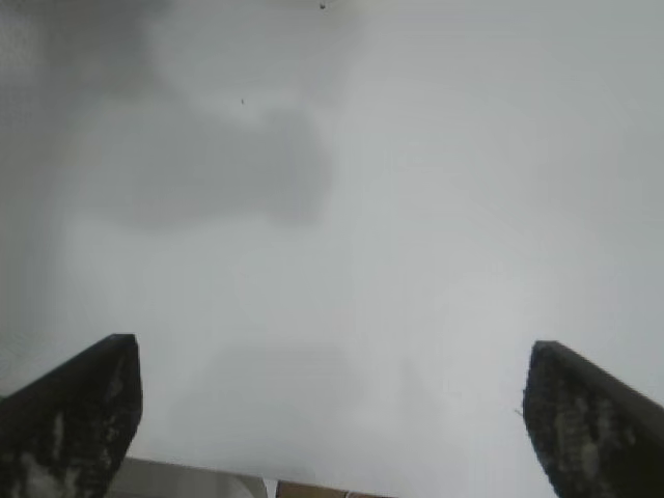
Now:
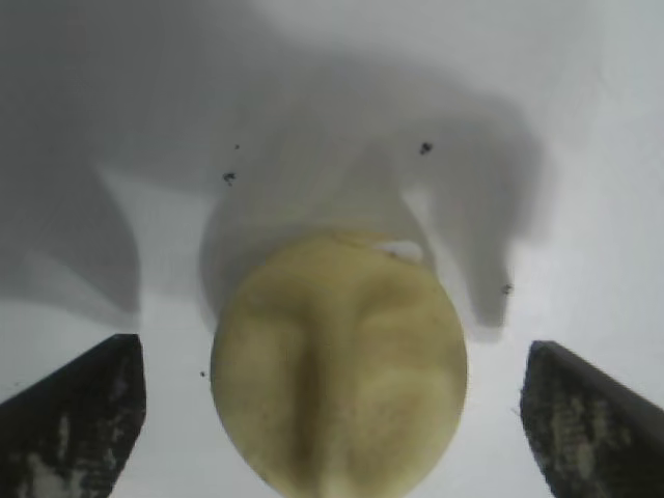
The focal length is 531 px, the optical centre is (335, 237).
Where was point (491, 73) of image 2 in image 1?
out of view
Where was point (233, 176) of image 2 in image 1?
out of view
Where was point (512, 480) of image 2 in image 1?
[419, 35]
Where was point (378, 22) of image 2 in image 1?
out of view
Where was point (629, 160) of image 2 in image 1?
out of view
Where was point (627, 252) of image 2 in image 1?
out of view
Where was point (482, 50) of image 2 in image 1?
out of view
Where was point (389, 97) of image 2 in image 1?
out of view
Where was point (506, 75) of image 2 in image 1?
out of view
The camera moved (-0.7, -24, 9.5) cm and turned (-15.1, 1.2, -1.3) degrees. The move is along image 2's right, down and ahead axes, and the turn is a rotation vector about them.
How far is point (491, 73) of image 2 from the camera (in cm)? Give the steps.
Match in image 1: out of view, so can't triangulate
Depth by eye ≈ 11.7 cm
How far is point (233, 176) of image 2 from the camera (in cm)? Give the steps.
Match in image 1: out of view, so can't triangulate
Depth by eye ≈ 12.3 cm
